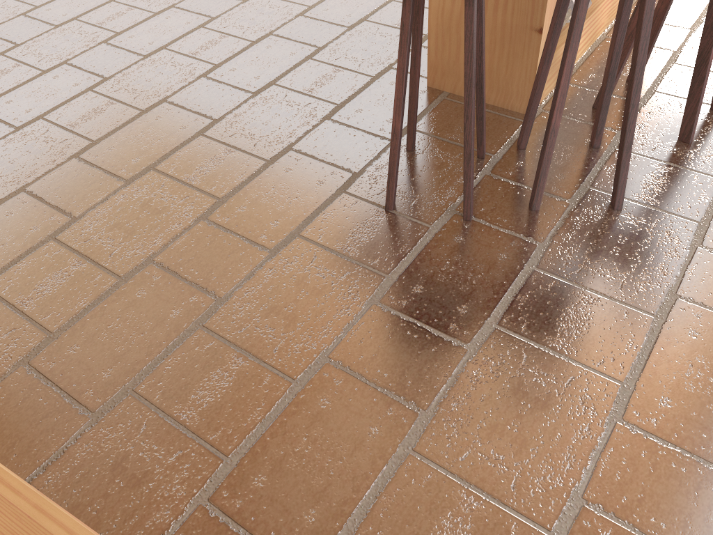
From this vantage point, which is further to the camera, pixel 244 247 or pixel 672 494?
pixel 244 247

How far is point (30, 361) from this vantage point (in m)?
2.00

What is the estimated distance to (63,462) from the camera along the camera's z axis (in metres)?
1.74

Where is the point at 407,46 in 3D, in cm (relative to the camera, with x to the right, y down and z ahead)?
(17, -71, 199)

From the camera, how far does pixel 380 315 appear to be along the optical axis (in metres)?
2.04

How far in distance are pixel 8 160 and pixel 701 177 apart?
2971 millimetres

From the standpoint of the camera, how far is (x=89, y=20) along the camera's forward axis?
12.6 feet

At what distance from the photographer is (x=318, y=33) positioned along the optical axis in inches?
138

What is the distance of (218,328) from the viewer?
205 cm

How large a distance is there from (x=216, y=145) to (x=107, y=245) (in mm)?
705

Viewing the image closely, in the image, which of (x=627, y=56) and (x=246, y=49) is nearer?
(x=627, y=56)

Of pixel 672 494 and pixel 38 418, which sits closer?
pixel 672 494

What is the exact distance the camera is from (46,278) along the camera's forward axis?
89.2 inches

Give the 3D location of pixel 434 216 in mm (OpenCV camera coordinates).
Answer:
(298, -196, 2366)

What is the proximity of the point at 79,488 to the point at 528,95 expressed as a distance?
2.30 meters

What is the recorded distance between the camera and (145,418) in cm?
183

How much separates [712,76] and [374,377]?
230cm

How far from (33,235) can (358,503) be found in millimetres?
1695

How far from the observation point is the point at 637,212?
2.31 m

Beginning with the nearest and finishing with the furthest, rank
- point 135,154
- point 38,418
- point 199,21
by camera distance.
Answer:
point 38,418 < point 135,154 < point 199,21

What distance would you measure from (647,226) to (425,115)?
1108 millimetres

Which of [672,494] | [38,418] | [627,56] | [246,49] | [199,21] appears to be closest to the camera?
[672,494]

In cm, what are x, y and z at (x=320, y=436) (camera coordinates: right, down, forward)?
(-10, 48, 175)
